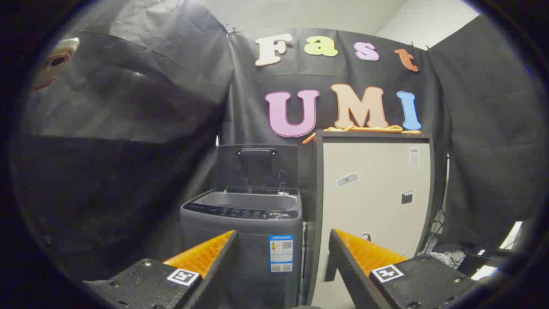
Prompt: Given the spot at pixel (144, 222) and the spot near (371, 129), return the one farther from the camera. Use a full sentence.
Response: Comparing how far the spot at pixel (144, 222) and the spot near (371, 129) are from the camera, the farther is the spot at pixel (144, 222).

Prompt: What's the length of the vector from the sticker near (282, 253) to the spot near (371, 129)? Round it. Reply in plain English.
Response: Straight-line distance, the sticker near (282, 253) to the spot near (371, 129): 46 cm.

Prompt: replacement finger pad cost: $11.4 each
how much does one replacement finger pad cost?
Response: $11.4 each

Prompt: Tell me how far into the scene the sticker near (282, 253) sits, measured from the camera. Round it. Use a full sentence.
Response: From the lens, the sticker near (282, 253) is about 43 cm away.

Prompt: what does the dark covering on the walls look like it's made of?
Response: It looks like black fabric or plastic sheeting, with visible creases.

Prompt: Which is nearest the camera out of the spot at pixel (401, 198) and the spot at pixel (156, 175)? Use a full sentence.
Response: Looking at the spot at pixel (401, 198) and the spot at pixel (156, 175), the camera sits closer to the spot at pixel (401, 198).

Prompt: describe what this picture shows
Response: A wide-angle view past two orange-tipped gripper fingers shows a dark top-load washing machine with its lid up beside a pale cabinet, with colorful letters above against black sheeting.

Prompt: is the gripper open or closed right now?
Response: It's open, with a clear gap between the two fingers.

